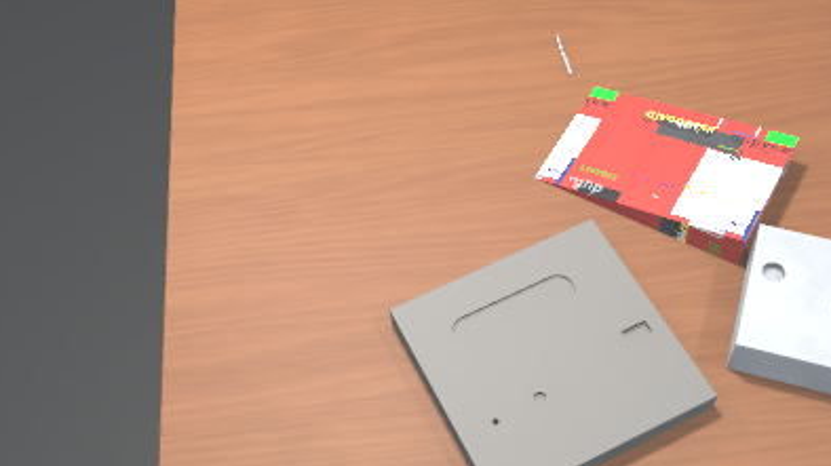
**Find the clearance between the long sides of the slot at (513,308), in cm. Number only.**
2.9

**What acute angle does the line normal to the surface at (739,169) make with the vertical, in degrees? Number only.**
11

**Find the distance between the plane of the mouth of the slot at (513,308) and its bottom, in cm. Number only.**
0.3

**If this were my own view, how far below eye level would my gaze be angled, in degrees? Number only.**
56

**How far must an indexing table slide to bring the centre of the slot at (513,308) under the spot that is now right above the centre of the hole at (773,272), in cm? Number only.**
22.9

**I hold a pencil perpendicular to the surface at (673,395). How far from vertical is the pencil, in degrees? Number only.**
0

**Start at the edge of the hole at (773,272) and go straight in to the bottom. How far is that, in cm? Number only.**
0.8

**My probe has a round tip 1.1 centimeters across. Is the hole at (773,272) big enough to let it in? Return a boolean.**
true

